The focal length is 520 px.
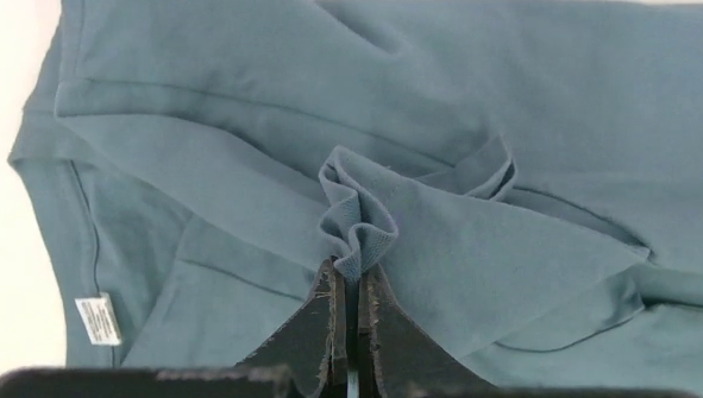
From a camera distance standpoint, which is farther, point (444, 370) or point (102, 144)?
point (102, 144)

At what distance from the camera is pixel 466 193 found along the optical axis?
0.219 meters

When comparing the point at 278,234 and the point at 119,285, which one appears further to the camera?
the point at 119,285

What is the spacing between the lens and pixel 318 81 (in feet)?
0.742

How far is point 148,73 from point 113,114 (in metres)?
0.024

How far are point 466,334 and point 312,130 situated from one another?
108 millimetres

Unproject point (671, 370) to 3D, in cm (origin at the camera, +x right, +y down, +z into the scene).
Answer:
(13.9, 7.5, 21.8)

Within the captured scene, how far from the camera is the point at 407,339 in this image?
0.090 m

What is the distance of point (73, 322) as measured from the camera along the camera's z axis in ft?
0.816

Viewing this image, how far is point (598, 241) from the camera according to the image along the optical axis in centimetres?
20.0

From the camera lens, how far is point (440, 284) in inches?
7.57

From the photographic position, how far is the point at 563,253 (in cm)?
19.8

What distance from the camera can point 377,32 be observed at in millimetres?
229

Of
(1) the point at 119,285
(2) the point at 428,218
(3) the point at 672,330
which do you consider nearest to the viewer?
(2) the point at 428,218

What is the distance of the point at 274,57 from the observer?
0.227 meters

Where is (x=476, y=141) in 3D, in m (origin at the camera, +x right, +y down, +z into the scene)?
(0.054, -0.025, 0.224)

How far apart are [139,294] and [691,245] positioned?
244mm

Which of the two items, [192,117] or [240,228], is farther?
[192,117]

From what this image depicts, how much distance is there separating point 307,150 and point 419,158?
1.95 inches

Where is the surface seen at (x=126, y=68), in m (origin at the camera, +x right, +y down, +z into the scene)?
(-0.099, -0.057, 0.227)

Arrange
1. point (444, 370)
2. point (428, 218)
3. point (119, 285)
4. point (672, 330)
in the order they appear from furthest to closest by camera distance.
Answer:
point (119, 285)
point (672, 330)
point (428, 218)
point (444, 370)

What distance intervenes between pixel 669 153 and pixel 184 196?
0.208 m

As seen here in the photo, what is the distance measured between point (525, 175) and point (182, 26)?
0.163 meters
